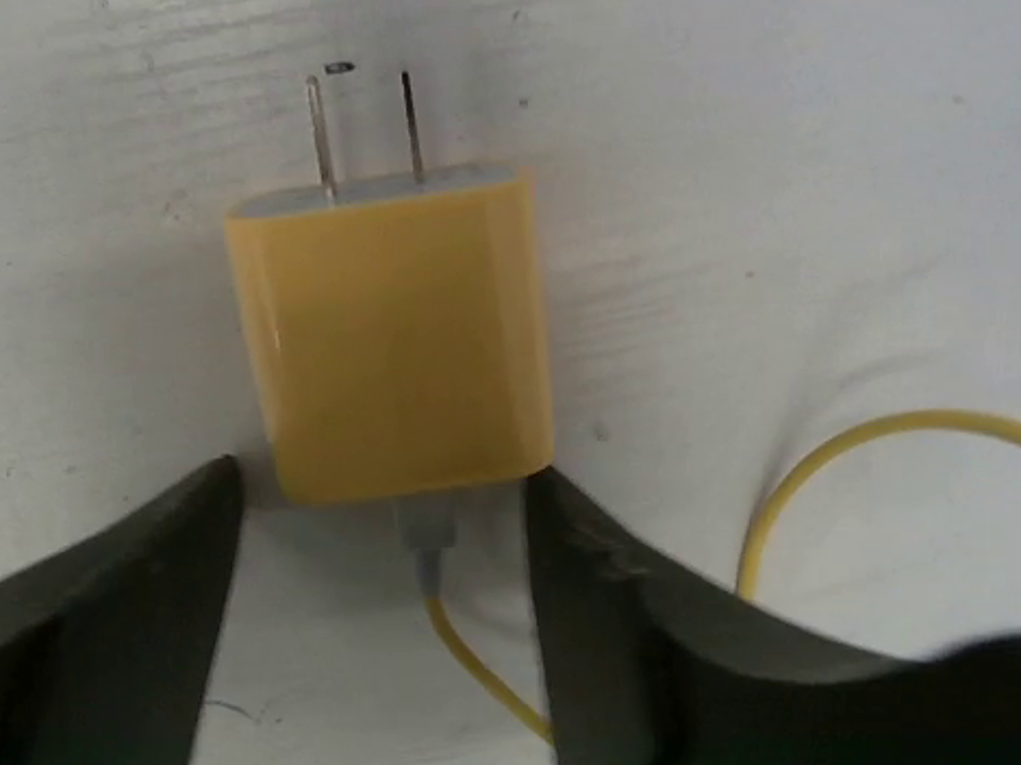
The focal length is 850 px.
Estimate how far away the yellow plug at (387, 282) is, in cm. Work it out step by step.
Real size ≈ 4.0 cm
Opposite edges: (239, 298), (537, 267)
Size in the image = √((537 - 239)² + (298 - 267)²) = 300 px
Distance from the camera = focal length × real size / size in the image = 850 × 4.0 / 300 = 11.3 cm
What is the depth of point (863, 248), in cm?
13.7
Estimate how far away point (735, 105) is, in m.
0.129
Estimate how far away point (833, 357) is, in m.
0.144
